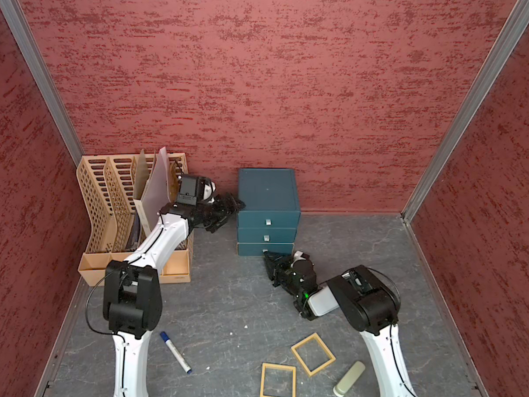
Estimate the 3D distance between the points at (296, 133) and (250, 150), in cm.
15.9
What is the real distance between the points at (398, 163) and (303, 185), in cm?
33.0
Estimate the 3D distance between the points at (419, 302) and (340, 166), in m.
0.516
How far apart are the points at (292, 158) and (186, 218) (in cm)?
52.2
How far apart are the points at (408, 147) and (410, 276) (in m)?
0.429
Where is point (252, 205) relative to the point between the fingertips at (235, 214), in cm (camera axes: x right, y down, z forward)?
5.3, -2.6, -1.7
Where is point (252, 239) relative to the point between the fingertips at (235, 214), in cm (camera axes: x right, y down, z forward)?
5.4, 7.4, 5.3
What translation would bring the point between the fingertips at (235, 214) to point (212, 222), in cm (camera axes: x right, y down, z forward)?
-5.9, 3.0, -9.4
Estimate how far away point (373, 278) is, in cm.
67.7
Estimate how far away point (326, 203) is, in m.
1.241
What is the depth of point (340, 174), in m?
1.135
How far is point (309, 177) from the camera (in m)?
1.137
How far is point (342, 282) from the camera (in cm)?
67.1
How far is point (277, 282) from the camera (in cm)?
100.9
